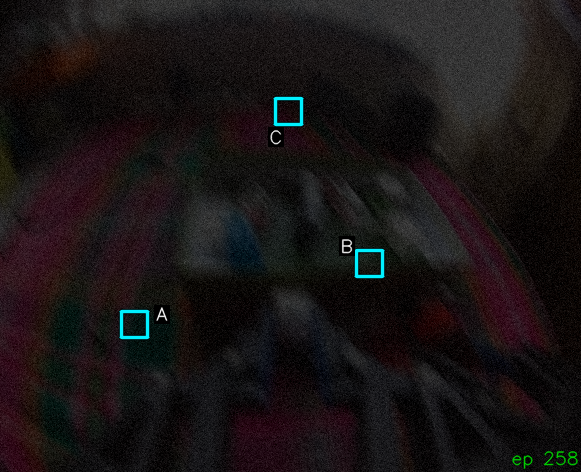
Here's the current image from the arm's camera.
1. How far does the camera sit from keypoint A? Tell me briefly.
Around 123 mm.
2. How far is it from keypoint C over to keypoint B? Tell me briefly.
It's about 396 mm.
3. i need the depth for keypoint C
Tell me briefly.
I'd say 454 mm.
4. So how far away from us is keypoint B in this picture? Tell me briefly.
It's roughly 193 mm from the lens.
